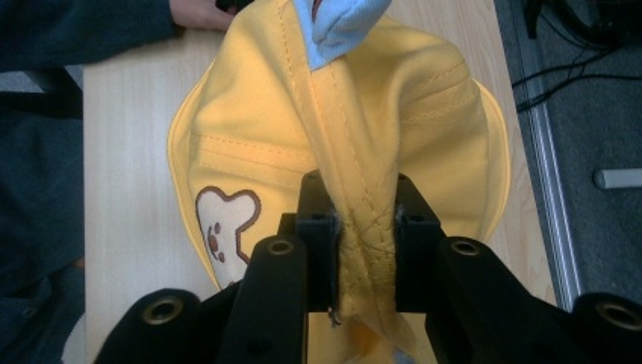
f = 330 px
> Depth of the point at (x=252, y=238) from the viewer?
1) 6.9 centimeters
2) 12.4 centimeters
2) 12.4 centimeters
> Tell me if the point at (x=182, y=266) is beyond 90 centimeters from the camera.
1) Yes
2) No
2) No
> closer to camera: the point at (x=156, y=122) or the point at (x=560, y=114)?
1) the point at (x=156, y=122)
2) the point at (x=560, y=114)
1) the point at (x=156, y=122)
> distance camera the point at (x=209, y=26)
1) 25.6 centimeters
2) 16.2 centimeters
3) 40.6 centimeters
3) 40.6 centimeters
> i need the depth for the point at (x=73, y=200)
1) 40.4 centimeters
2) 9.2 centimeters
3) 19.3 centimeters
4) 4.4 centimeters
1) 40.4 centimeters
> How far back from the lens is the point at (x=391, y=207)?
1) 17.9 centimeters
2) 8.7 centimeters
2) 8.7 centimeters
> How far is the point at (x=391, y=207) located from the point at (x=156, y=122)?
1) 19.2 centimeters
2) 39.8 centimeters
2) 39.8 centimeters
